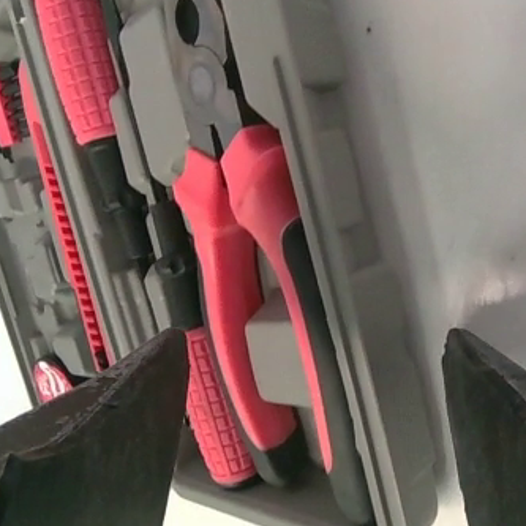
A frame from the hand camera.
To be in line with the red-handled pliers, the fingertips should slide 20 mm to the left.
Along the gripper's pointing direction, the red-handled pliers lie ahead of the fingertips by 34 mm.
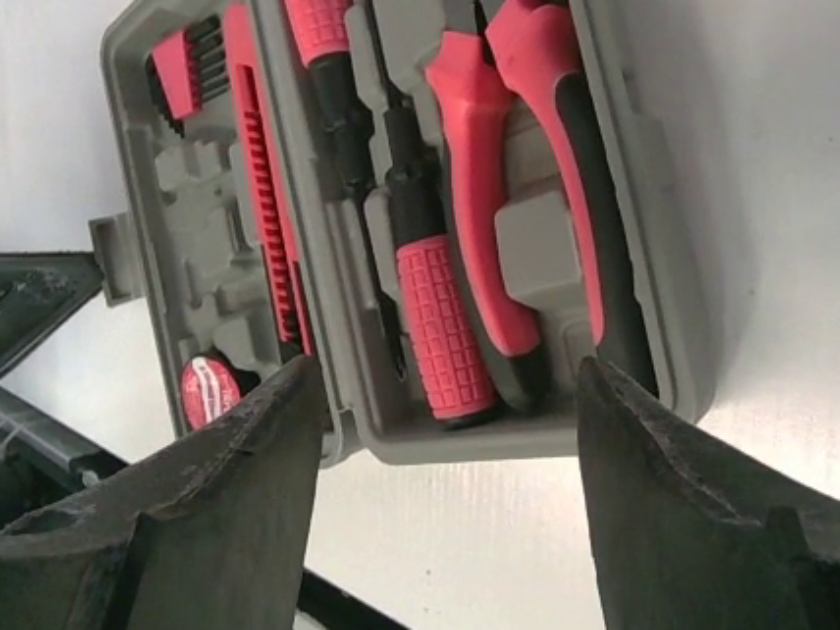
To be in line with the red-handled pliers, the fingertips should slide 21 mm to the right.
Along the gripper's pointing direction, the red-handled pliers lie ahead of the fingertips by 88 mm.
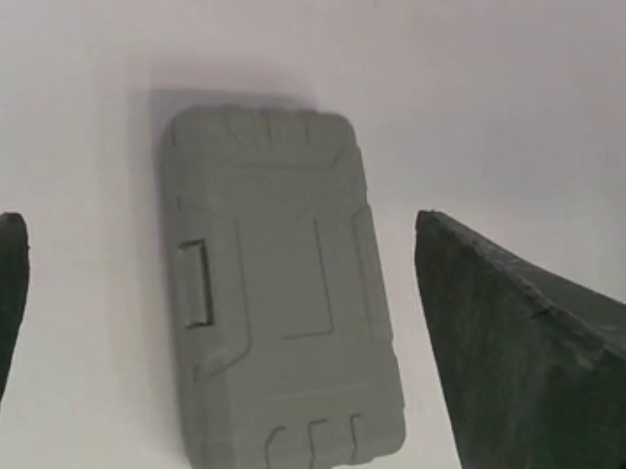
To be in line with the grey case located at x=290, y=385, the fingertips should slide 33 mm to the right.
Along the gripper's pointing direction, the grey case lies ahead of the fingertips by 49 mm.
